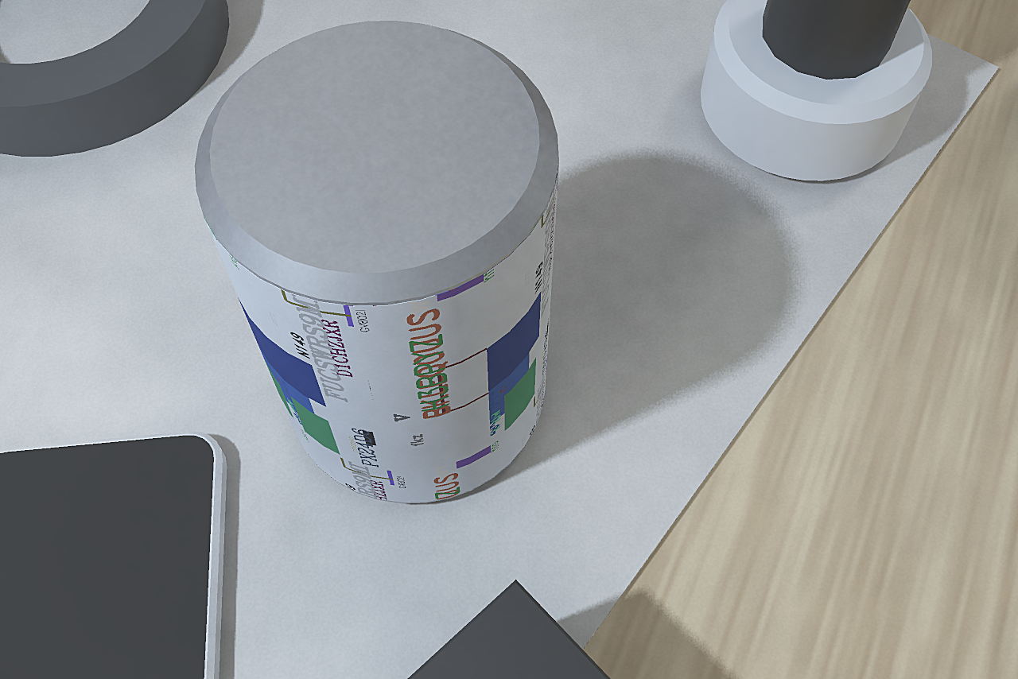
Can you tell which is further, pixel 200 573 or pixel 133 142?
pixel 133 142

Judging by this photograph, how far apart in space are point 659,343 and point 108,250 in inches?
6.92

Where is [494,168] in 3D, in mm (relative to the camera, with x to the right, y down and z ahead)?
(-3, -34, 203)

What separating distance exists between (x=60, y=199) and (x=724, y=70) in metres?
0.219

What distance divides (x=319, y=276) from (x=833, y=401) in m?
0.174

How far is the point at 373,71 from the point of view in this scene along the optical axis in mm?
216

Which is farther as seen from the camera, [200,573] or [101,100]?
[101,100]

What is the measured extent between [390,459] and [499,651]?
0.195 feet

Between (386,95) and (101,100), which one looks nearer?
(386,95)

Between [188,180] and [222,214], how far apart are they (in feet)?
0.506

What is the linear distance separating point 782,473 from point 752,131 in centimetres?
11.0

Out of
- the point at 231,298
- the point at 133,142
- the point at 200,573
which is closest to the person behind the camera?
the point at 200,573

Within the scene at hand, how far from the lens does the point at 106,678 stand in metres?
0.253

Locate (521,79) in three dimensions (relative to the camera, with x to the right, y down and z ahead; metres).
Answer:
(0.003, -0.054, 0.216)

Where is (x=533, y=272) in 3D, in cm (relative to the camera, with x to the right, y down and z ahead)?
(0.5, -1.4, 21.6)

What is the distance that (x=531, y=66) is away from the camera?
36.7cm

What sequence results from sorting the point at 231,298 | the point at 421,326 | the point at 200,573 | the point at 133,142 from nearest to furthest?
the point at 421,326 < the point at 200,573 < the point at 231,298 < the point at 133,142

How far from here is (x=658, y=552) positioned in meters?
0.280

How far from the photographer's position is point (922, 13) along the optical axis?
1.260 feet

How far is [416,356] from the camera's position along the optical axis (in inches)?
8.32

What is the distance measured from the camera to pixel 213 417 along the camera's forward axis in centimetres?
29.8

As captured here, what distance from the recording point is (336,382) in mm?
223

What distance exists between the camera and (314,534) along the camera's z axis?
0.919 feet
